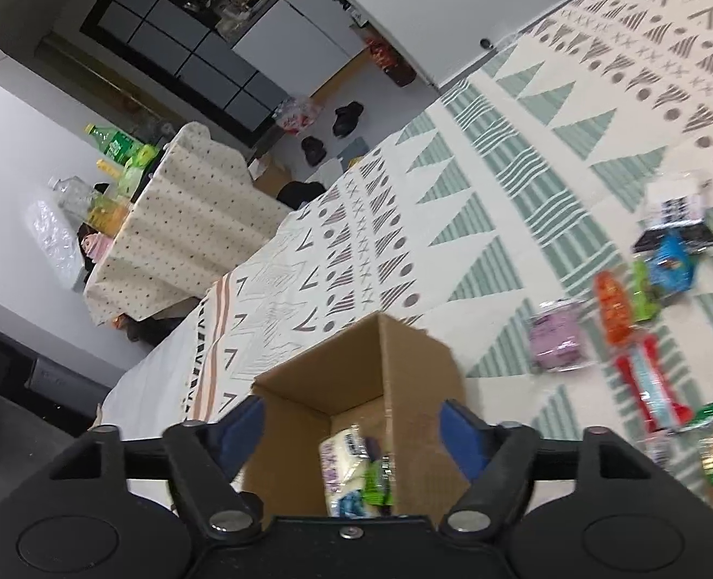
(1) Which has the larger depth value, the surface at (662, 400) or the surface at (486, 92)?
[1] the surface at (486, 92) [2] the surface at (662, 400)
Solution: [1]
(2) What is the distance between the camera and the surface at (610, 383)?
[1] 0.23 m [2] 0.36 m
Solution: [1]
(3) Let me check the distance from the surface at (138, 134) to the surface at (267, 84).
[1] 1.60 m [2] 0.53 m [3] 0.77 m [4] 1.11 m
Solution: [4]
